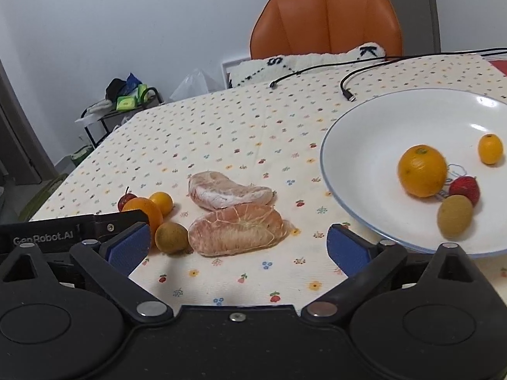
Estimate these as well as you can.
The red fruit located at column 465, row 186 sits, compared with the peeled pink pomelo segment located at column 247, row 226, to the right in the photo.
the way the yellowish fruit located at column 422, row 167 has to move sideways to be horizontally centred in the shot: left.
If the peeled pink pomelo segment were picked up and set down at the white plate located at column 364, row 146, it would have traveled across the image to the right.
